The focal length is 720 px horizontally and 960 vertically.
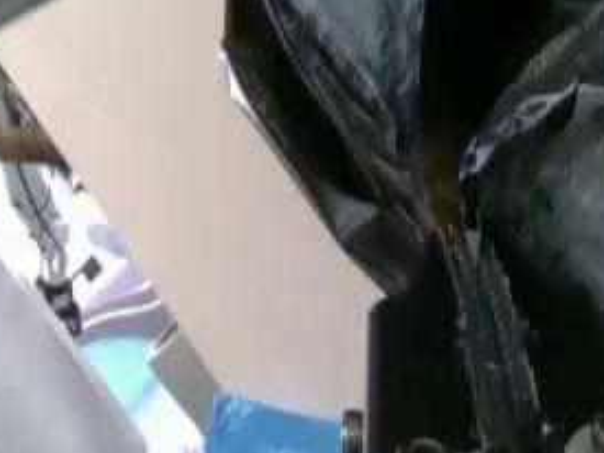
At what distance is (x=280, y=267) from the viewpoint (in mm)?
568

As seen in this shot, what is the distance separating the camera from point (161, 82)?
555 millimetres

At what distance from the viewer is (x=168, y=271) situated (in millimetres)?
664

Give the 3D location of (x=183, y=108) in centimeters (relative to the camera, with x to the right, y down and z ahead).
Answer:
(-8.8, -6.6, 55.3)

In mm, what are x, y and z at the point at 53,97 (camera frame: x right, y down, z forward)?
(-213, -83, 649)

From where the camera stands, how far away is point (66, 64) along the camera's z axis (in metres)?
0.615

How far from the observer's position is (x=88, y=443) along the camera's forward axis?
3.777 ft

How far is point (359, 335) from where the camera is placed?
1.793ft

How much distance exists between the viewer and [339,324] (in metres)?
0.555

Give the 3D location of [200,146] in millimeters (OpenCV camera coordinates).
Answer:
(-76, -45, 560)

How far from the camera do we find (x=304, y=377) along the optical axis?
2.015 ft

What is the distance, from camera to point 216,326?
25.90 inches
